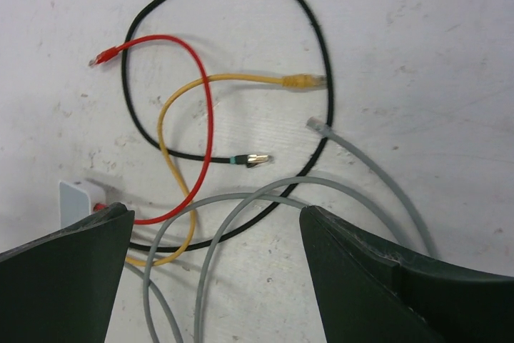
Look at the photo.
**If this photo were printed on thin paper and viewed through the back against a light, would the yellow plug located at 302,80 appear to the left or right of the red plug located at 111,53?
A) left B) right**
A

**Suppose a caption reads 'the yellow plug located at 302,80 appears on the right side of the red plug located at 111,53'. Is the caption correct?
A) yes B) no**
A

